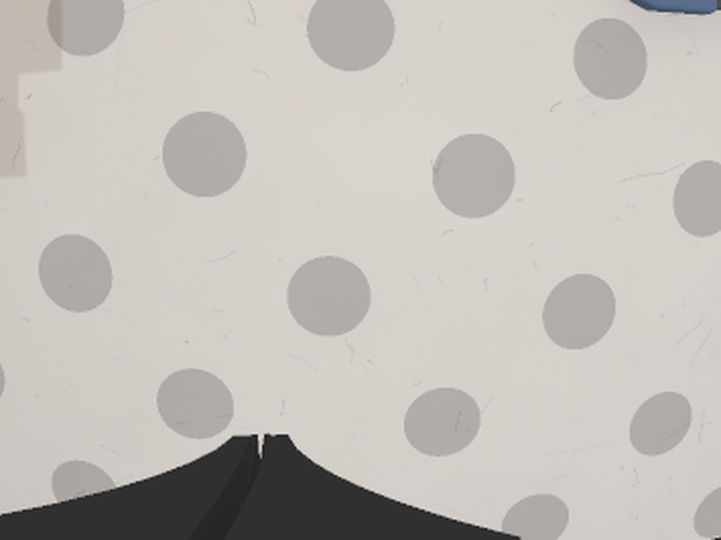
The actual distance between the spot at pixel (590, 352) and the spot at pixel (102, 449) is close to 0.157 m.
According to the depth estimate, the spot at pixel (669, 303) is 0.203 m from the camera.
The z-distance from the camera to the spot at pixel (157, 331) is 0.198 m.
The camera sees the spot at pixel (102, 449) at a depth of 0.207 m.
